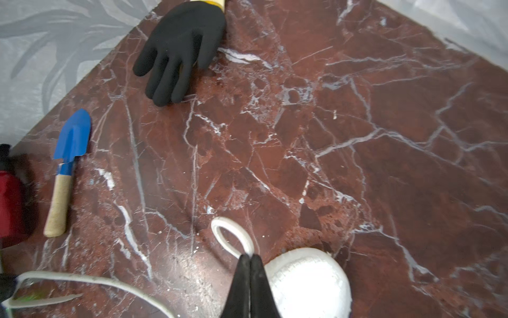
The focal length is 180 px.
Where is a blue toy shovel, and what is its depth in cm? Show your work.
Pixel: (75, 134)
Opposite edges: (47, 236), (81, 109)
Size in pixels = √((81 − 47)² + (236 − 109)²) = 131 px
True size ≈ 21.2 cm
Depth = focal length × true size / size in pixels = 180 × 21.2 / 131 = 29.1 cm
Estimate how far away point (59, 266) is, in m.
0.279
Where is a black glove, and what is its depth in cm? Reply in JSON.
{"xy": [186, 36], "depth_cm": 27.6}
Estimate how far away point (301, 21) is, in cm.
27.5
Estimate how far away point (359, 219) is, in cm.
20.2
